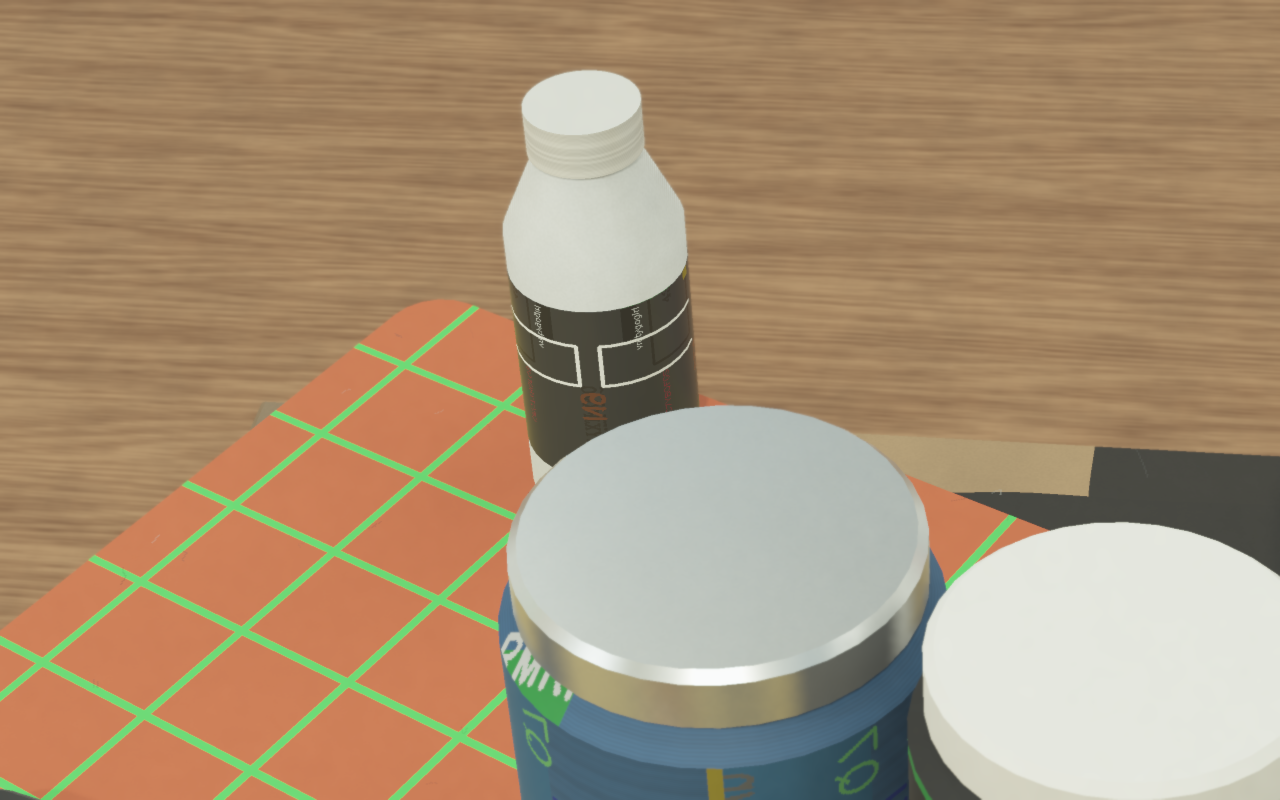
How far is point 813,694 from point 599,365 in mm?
226

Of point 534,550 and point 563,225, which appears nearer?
point 534,550

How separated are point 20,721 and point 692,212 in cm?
155.2

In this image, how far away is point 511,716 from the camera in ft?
1.91

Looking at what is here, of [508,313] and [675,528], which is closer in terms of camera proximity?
[675,528]

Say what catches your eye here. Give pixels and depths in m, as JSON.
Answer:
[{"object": "jar", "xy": [717, 614], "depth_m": 0.548}]

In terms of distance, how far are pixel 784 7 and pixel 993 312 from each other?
47.1 centimetres

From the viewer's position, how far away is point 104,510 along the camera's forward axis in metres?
2.03

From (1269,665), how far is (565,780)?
13.8 centimetres

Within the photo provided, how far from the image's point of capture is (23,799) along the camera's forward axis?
0.71 m

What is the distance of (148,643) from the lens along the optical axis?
2.507 feet

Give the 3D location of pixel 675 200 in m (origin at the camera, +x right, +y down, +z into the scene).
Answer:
(0.009, -0.051, 0.753)

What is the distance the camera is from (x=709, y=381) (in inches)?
82.61

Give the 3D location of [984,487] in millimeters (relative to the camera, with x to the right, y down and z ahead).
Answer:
(93, 24, 789)

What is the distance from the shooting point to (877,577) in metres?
0.55

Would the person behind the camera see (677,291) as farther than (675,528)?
Yes

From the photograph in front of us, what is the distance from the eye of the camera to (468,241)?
225.9cm

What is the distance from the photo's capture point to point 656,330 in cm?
75.5
